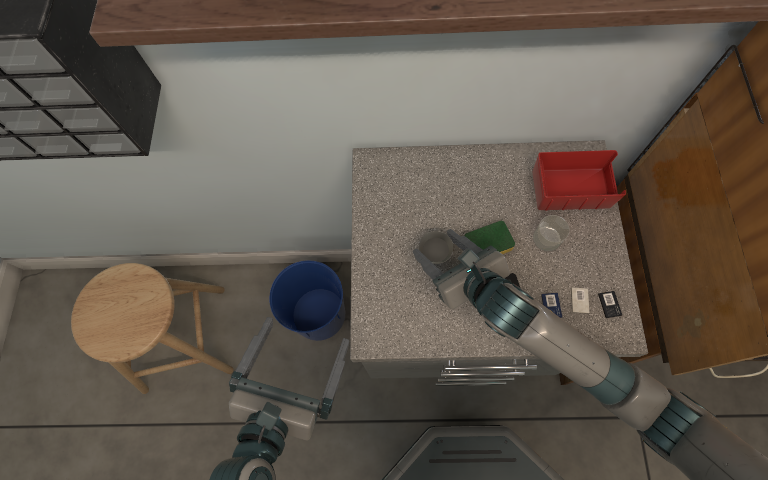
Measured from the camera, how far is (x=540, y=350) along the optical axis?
78.8 cm

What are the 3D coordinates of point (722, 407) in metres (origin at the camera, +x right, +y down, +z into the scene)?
(1.151, 0.569, 1.703)

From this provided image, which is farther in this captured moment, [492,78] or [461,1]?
[492,78]

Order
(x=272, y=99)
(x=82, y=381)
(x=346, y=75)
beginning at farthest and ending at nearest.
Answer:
(x=82, y=381) → (x=272, y=99) → (x=346, y=75)

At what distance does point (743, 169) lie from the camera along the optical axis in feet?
2.61

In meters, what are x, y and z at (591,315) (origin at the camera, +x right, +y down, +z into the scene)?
(0.429, 0.156, 1.035)

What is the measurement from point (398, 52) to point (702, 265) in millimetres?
674

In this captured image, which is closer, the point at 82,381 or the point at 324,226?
the point at 324,226

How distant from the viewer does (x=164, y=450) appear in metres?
1.72

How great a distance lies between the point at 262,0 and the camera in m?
0.54

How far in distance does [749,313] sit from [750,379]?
1224 millimetres

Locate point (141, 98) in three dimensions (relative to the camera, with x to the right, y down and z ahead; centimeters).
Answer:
(-43.6, -25.5, 90.1)

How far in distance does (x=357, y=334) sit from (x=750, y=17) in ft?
2.63

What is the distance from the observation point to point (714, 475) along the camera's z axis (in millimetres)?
652

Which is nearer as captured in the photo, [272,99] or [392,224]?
[272,99]

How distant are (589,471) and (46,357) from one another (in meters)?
1.96

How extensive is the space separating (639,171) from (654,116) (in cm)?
12.2

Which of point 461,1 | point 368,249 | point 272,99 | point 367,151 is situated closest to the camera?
point 461,1

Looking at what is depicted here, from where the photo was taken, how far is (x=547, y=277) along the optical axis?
1.07m

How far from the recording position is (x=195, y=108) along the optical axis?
105.5 cm

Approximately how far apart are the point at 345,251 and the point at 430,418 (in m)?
0.66

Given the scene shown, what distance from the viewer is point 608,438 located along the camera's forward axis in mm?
1681

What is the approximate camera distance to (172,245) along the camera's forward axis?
1799 mm
